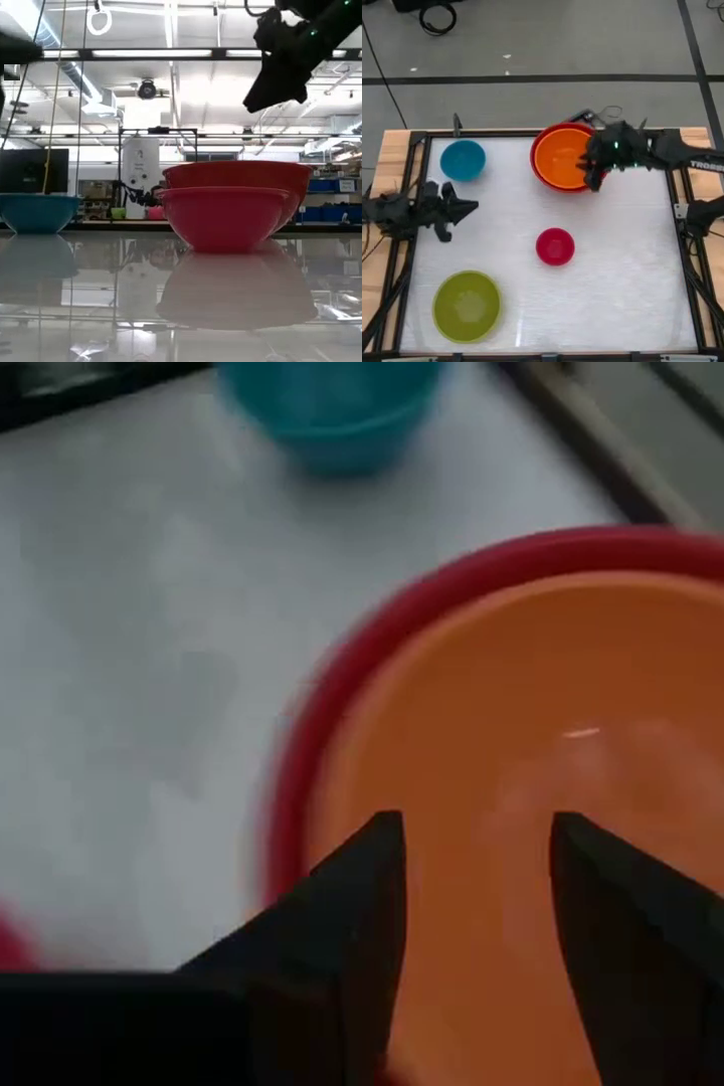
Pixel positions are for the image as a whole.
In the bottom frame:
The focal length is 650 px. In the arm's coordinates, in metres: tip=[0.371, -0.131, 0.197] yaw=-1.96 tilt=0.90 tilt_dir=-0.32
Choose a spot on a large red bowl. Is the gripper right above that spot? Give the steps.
Large red bowl: pixel (290, 796)
Where the gripper would land: (472, 982)
Error right in the picture ≈ -0.064 m
Error up in the picture ≈ 0.060 m
Picture right, in the arm's axes = (cos(yaw), sin(yaw)) = (cos(-1.96), sin(-1.96)) = (-0.379, -0.925)
Picture up, in the arm's axes = (-sin(yaw), cos(yaw)) = (0.925, -0.379)
Move = error right * picture right + error up * picture up = -0.064 * (-0.379, -0.925) + 0.060 * (0.925, -0.379) = (0.080, 0.036) m
New position = tip + move = (0.371, -0.131) + (0.080, 0.036) = (0.451, -0.095) m
Distance to move = sqrt(0.080^2 + 0.036^2) = 0.088 m
Lined up (within 0.02 m)? 0.088 >= 0.02, so no
